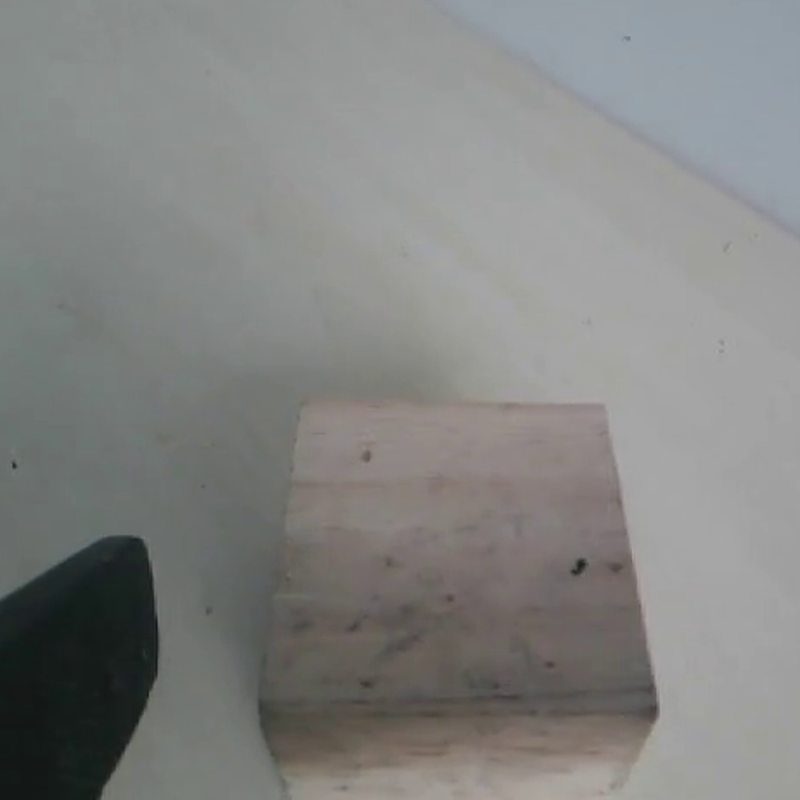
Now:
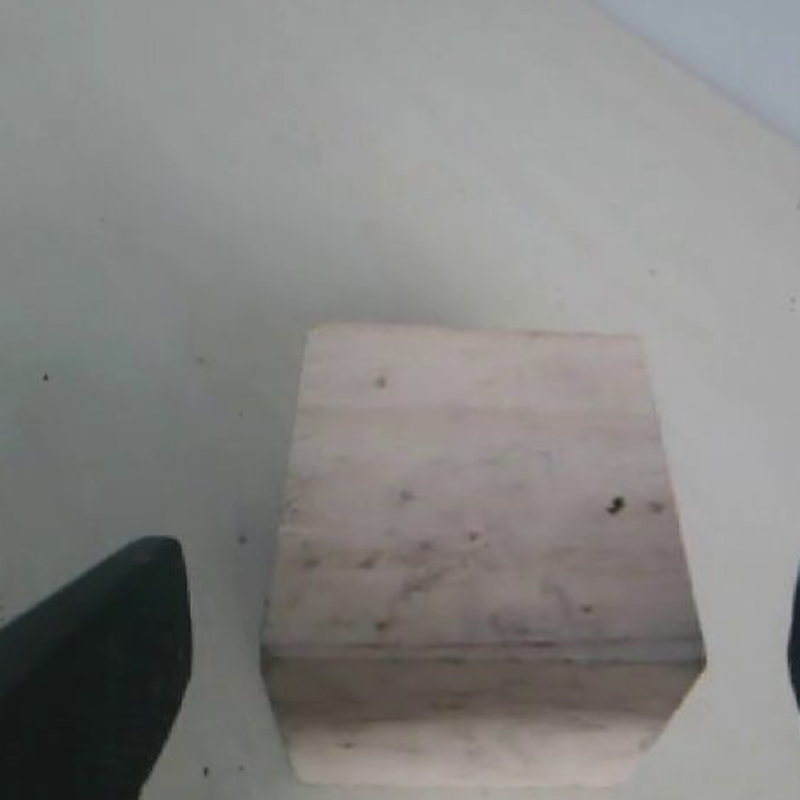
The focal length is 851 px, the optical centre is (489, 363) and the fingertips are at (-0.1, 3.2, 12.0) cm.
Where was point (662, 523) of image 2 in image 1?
[620, 582]
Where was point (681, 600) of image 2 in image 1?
[636, 653]
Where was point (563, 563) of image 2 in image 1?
[530, 622]
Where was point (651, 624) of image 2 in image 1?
[609, 676]
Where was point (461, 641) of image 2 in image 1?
[438, 696]
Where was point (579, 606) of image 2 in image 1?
[543, 662]
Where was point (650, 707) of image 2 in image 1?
[613, 751]
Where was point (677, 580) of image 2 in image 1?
[633, 636]
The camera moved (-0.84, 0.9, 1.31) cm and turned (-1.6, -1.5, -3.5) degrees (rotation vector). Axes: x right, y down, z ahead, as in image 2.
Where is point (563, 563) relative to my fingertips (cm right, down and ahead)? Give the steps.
In image 1: (530, 622)
Lens distortion: small
Corrected for the turn = (530, 622) rotated by (1.6, 1.5, 3.5) degrees = (537, 599)
Shift in y = 599 - 563 = 36 px
Pixels from centre = 599 - 363 = 236 px
Depth = (focal length × move down - pixels from centre × move ahead) / shift = (851 × 0.9 - 236 × 1.31) / 36 = (765.9 - 309.16) / 36 = 456.74 / 36 = 12.7 cm
Right of the camera = (x - centre x) × depth / focal length = (563 - 489) × 12.7 / 851 = 1.1 cm
Down from the camera = (y - centre y) × depth / focal length = (563 - 363) × 12.7 / 851 = 3.0 cm
From the fingertips = (right, down, depth) - fingertips = (1.1, 3.0, 12.7) - (-0.1, 3.2, 12.0) = (1.2, -0.2, 0.7) cm
Between the fingers? maybe
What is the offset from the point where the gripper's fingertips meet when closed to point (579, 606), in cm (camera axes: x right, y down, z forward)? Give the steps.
In image 1: (543, 662)
Lens distortion: small
Corrected for the turn = (543, 662) rotated by (1.6, 1.5, 3.5) degrees = (547, 639)
Shift in y = 639 - 606 = 33 px
Pixels from centre = 639 - 363 = 276 px
Depth = (focal length × move down - pixels from centre × move ahead) / shift = (851 × 0.9 - 276 × 1.31) / 33 = (765.9 - 361.56) / 33 = 404.34 / 33 = 12.3 cm
Right of the camera = (x - centre x) × depth / focal length = (579 - 489) × 12.3 / 851 = 1.3 cm
Down from the camera = (y - centre y) × depth / focal length = (606 - 363) × 12.3 / 851 = 3.5 cm
From the fingertips = (right, down, depth) - fingertips = (1.3, 3.5, 12.3) - (-0.1, 3.2, 12.0) = (1.4, 0.3, 0.3) cm
Between the fingers? yes
